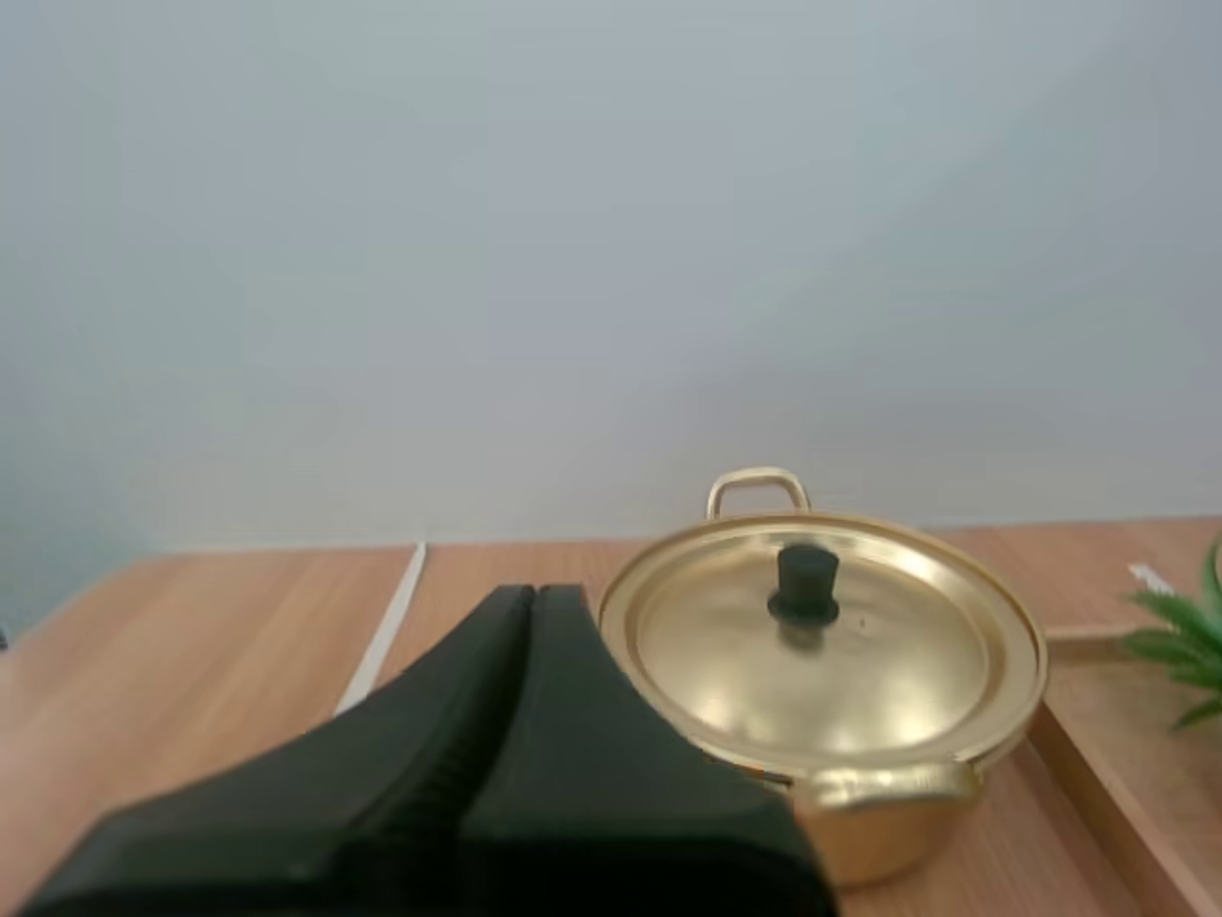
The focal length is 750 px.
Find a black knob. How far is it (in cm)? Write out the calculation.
Pixel: (802, 579)
Opposite edges: (803, 623), (806, 543)
Apparent span = √((806 − 803)² + (623 − 543)²) = 80 px
Physical span ≈ 3.1 cm
Distance from the camera = focal length × physical span / apparent span = 750 × 3.1 / 80 = 29.1 cm
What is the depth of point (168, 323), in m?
0.464
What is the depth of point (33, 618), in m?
0.562
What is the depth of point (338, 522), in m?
0.521
